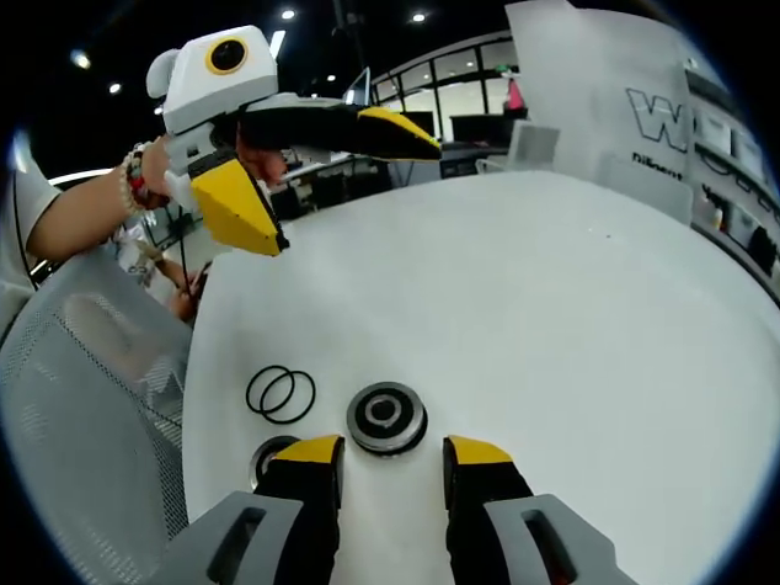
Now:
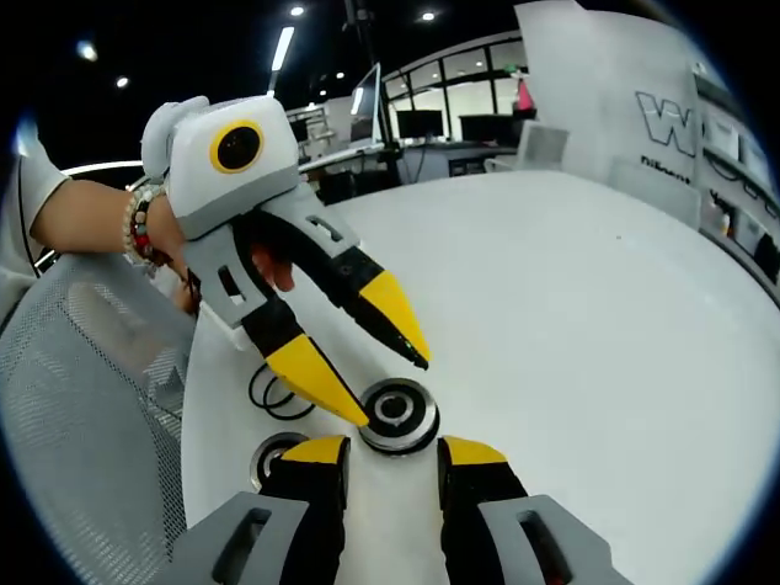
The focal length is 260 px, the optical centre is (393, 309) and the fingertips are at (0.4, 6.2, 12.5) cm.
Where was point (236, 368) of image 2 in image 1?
[234, 373]
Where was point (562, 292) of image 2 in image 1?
[551, 293]
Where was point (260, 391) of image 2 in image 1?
[256, 396]
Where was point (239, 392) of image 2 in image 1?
[236, 397]
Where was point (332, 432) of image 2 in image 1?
[326, 433]
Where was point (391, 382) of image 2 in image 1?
[381, 386]
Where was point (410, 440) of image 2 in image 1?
[399, 441]
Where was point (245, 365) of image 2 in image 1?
[242, 370]
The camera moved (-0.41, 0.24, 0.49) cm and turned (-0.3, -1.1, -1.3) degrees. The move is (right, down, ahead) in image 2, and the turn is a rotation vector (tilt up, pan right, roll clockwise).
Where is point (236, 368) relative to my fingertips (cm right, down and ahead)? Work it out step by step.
In image 1: (234, 373)
Lens distortion: too large to triangulate
Depth by eye ≈ 18.3 cm
Right of the camera ≈ -13.0 cm
Down from the camera ≈ 4.9 cm
From the fingertips = (right, down, depth) - fingertips = (-13.0, 4.9, 18.3) - (0.4, 6.2, 12.5) = (-13.4, -1.3, 5.8) cm
If I closed now, would that point be between the fingertips? no
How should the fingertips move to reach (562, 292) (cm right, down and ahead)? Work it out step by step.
In image 1: (551, 293)
Lens distortion: too large to triangulate
Depth by eye ≈ 20.8 cm
Right of the camera ≈ 16.0 cm
Down from the camera ≈ -1.6 cm
From the fingertips = (right, down, depth) - fingertips = (16.0, -1.6, 20.8) - (0.4, 6.2, 12.5) = (15.6, -7.8, 8.3) cm
If I closed now, would that point be between the fingertips? no
